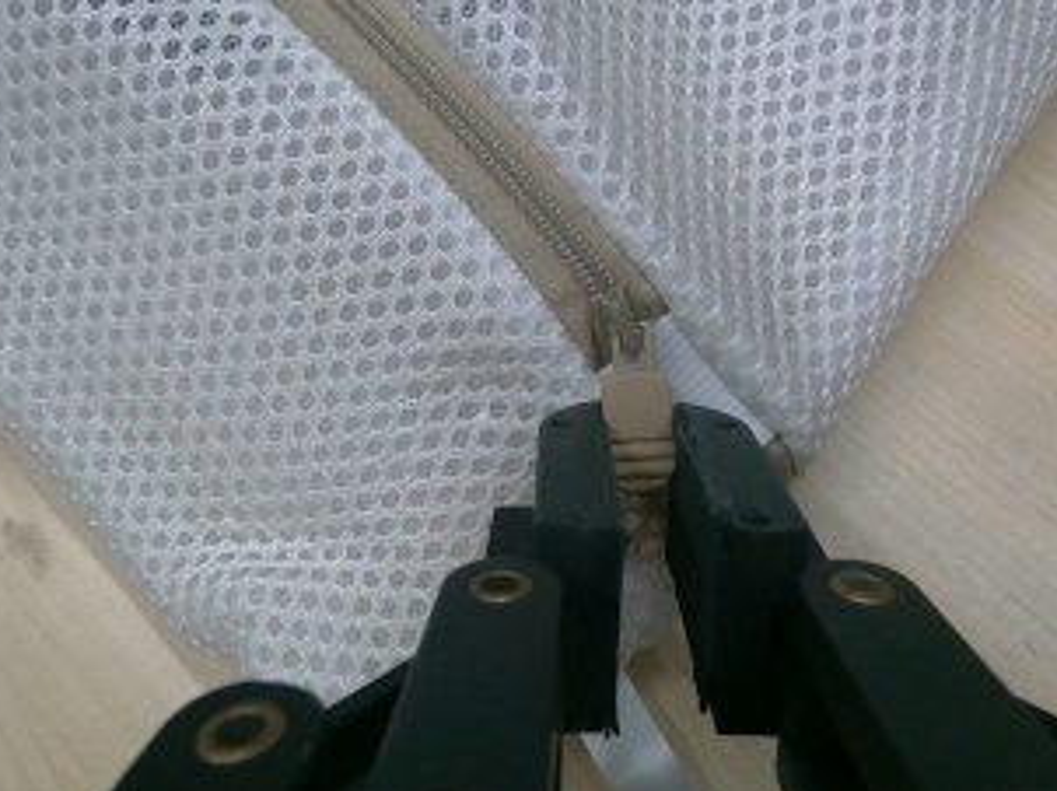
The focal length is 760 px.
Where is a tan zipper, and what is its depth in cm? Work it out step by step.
Position in the image: (596, 288)
Edges: (451, 182), (514, 127)
Size in the image = √((514 - 451)² + (182 - 127)²) = 84 px
True size ≈ 1.3 cm
Distance = focal length · true size / size in the image = 760 · 1.3 / 84 = 11.8 cm
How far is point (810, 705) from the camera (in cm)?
7.0
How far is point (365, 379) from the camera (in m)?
0.114
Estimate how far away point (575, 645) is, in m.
0.079
